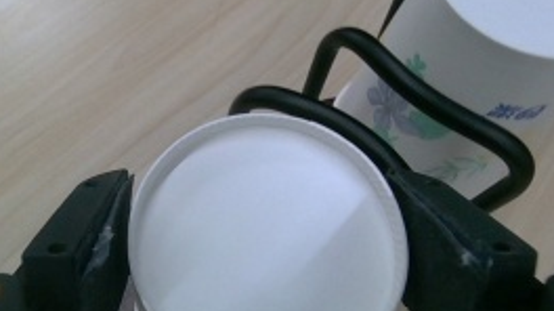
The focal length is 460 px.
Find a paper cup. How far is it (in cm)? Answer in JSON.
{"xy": [267, 253], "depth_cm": 8.3}
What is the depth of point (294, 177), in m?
0.09
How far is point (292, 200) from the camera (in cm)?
8.8
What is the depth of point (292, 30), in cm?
29.5
